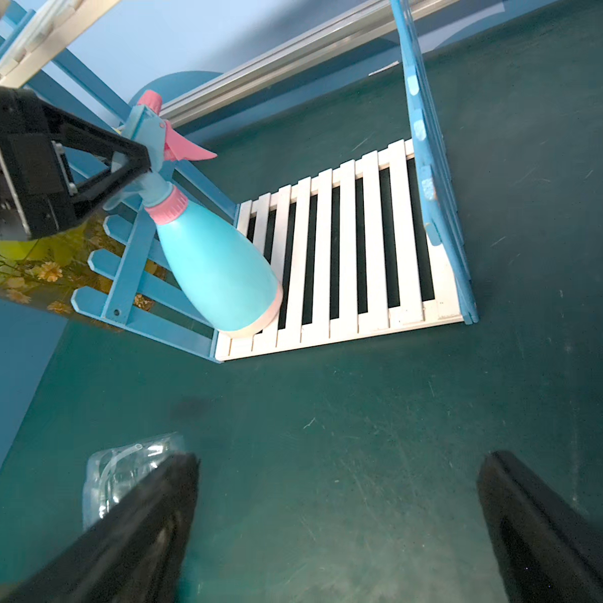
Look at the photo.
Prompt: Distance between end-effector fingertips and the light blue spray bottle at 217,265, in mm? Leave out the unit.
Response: 249

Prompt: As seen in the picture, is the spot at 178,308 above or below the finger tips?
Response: above

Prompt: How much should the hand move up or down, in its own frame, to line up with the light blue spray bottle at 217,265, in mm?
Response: down: 36

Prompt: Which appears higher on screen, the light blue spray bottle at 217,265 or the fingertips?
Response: the light blue spray bottle at 217,265

